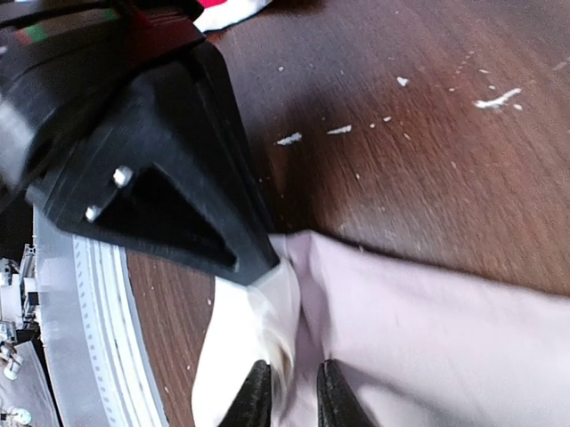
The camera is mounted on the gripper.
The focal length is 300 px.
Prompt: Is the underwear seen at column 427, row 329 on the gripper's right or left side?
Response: Compared with the jaws, the underwear seen at column 427, row 329 is off to the right.

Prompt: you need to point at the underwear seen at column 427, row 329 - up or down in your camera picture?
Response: As shown by the wrist cam, the gripper reaches the underwear seen at column 427, row 329 in aim by moving up.

